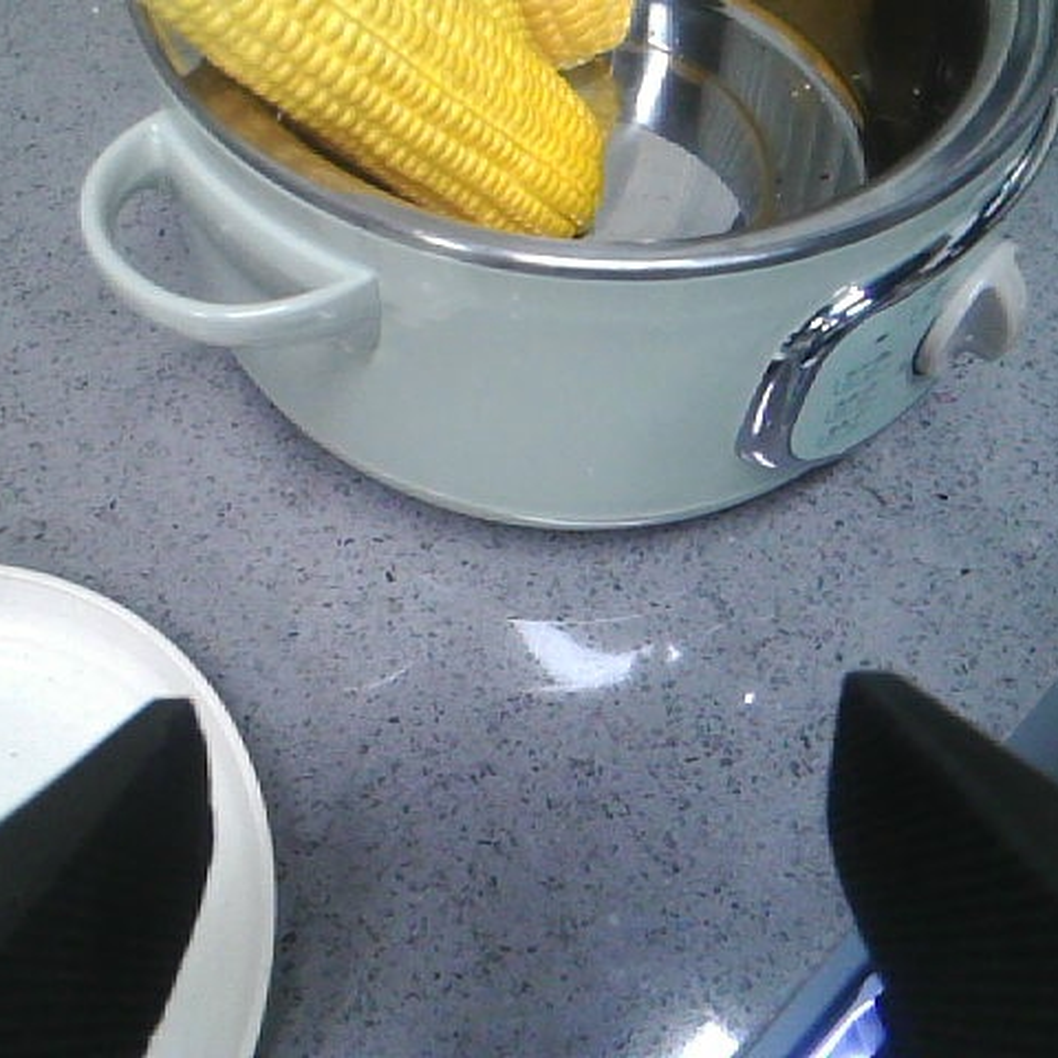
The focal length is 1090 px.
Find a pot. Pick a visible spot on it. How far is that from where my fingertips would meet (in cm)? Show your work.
Where the fingertips would meet: at (526, 754), depth ≈ 12.0 cm
Pot: at (790, 263), depth ≈ 23.1 cm
Forward = object depth − fingertip depth = 23.1 − 12.0 = 11.1 cm
Right of the fingertips ≈ 5.6 cm
Down from the fingertips ≈ -7.6 cm
Straight-line distance = √(forward² + right² + down²) = √(11.1² + 5.6² + (-7.6)²) = 14.6 cm
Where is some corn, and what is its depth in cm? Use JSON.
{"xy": [422, 89], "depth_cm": 25.6}
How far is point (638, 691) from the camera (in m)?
0.320
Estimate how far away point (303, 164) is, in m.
0.240
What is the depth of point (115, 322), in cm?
37.8
